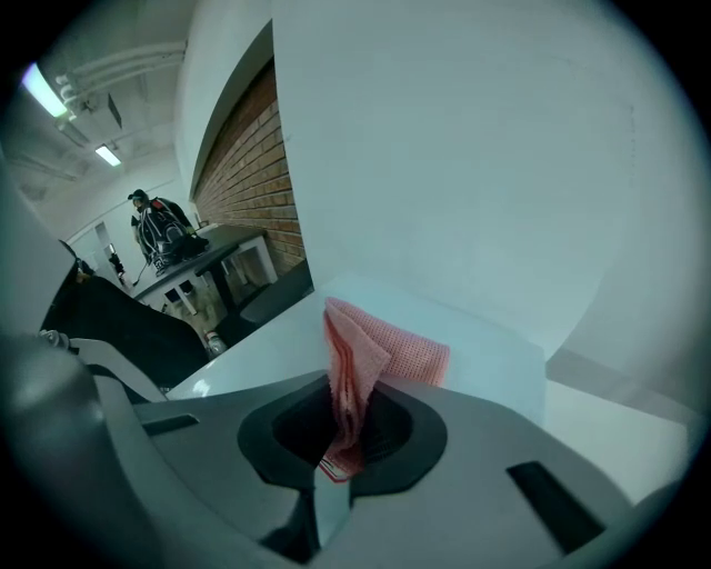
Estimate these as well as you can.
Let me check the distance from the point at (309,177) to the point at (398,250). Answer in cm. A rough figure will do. around 17 cm
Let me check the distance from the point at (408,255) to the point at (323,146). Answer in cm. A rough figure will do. around 18 cm
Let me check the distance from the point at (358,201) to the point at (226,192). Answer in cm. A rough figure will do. around 150 cm
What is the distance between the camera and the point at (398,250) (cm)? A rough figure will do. around 19 cm
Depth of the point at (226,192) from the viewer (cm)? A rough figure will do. around 106 cm
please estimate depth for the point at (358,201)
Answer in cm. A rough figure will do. around 19 cm
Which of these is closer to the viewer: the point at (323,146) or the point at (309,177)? the point at (323,146)
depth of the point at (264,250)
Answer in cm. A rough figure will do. around 92 cm
